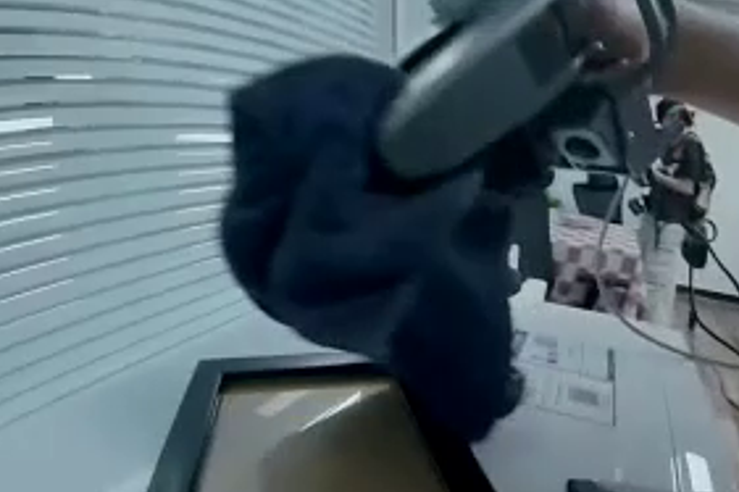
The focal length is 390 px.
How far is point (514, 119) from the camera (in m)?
0.120
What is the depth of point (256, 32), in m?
0.440
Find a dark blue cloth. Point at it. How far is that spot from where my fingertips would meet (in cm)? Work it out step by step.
Where the fingertips would meet: at (377, 472), depth ≈ 11.0 cm
Dark blue cloth: at (390, 272), depth ≈ 12.2 cm
Ahead = object depth − fingertip depth = 12.2 − 11.0 = 1.2 cm
Right of the fingertips ≈ 0.4 cm
Down from the fingertips ≈ -5.9 cm
Total distance = √(ahead² + right² + down²) = √(1.2² + 0.4² + (-5.9)²) = 6.0 cm
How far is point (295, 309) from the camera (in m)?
0.130
